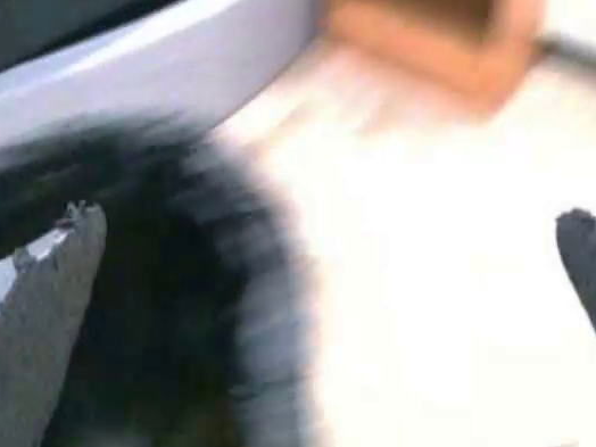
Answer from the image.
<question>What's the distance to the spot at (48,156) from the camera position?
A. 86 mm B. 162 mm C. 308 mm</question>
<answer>C</answer>
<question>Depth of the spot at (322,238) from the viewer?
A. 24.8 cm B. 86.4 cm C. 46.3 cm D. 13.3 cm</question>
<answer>B</answer>
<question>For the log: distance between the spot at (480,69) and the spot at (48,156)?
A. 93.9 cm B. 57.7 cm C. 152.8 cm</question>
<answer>A</answer>
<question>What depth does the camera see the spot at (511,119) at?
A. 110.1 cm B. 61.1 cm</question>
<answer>A</answer>
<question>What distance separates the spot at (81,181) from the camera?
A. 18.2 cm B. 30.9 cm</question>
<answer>B</answer>
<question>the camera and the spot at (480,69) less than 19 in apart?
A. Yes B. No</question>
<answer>B</answer>
